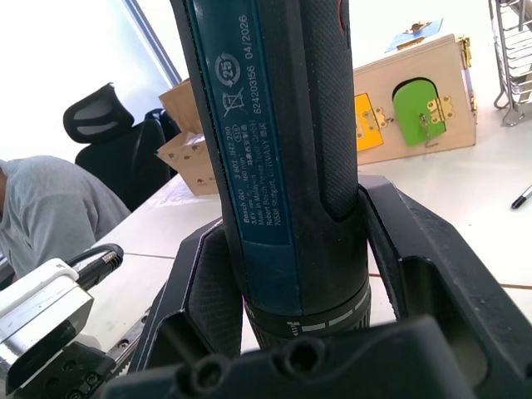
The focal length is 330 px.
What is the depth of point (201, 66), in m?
0.061
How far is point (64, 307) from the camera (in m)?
0.136
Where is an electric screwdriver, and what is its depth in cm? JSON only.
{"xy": [270, 64], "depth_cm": 5.7}
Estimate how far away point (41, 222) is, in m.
0.838
